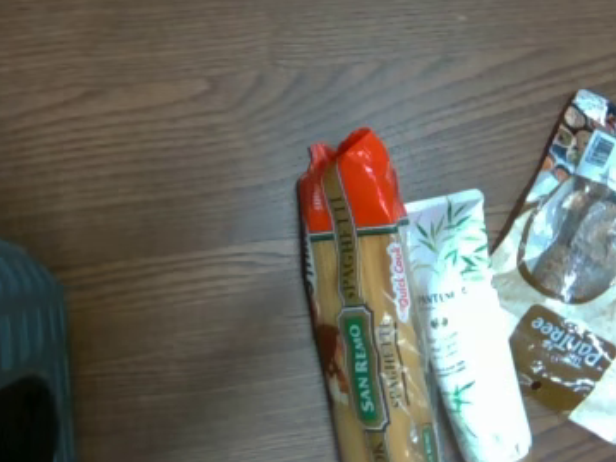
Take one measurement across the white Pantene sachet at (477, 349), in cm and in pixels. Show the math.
True span ≈ 5.0 cm
Edge pixels: (432, 359), (506, 343)
Span in pixels = √((506 − 432)² + (359 − 343)²) = 76 px
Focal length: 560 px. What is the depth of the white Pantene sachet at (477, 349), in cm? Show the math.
Distance from the camera = focal length × true span ÷ span in pixels = 560 × 5.0 ÷ 76 = 36.8 cm
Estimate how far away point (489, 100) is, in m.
0.43
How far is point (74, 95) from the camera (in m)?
0.39
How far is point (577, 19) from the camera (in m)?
0.45
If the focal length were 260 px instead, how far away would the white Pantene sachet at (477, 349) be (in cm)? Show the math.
Distance from the camera = focal length × true span ÷ span in pixels = 260 × 5.0 ÷ 76 = 17.1 cm
